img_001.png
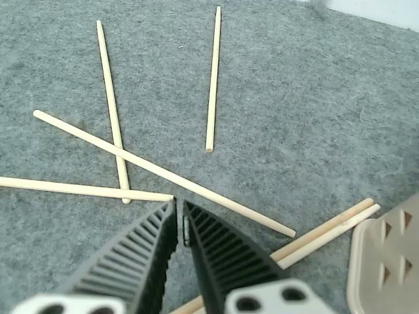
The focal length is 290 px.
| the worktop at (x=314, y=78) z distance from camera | 27.8 centimetres. |
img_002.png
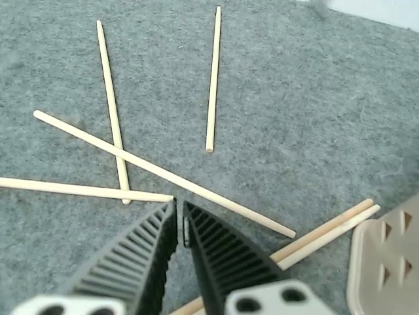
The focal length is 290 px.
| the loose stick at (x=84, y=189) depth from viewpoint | 18.9 centimetres. |
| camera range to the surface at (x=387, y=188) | 22.1 centimetres. |
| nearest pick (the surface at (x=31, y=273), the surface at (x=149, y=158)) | The surface at (x=31, y=273). |
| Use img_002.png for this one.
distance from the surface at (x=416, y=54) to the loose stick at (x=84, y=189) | 35.9 centimetres. |
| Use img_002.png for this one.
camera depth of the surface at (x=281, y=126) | 24.1 centimetres. |
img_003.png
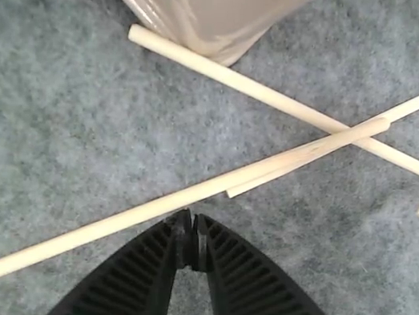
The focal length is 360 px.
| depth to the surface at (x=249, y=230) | 14.7 centimetres. |
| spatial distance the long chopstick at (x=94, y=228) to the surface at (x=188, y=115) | 5.4 centimetres. |
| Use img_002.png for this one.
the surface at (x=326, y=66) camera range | 29.1 centimetres. |
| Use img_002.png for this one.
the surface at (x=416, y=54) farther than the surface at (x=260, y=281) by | 24.1 centimetres. |
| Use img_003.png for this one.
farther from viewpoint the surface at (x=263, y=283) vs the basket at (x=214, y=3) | The basket at (x=214, y=3). |
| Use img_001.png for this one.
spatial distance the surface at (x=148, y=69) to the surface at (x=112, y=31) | 6.0 centimetres. |
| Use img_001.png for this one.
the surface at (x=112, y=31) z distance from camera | 27.6 centimetres. |
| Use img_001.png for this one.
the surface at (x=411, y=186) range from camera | 22.5 centimetres. |
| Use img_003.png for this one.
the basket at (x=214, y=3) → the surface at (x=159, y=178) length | 7.0 centimetres. |
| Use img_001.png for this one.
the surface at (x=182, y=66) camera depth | 26.4 centimetres. |
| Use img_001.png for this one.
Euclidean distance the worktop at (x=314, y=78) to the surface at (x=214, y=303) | 24.9 centimetres. |
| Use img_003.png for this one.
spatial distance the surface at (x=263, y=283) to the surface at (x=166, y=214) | 5.7 centimetres. |
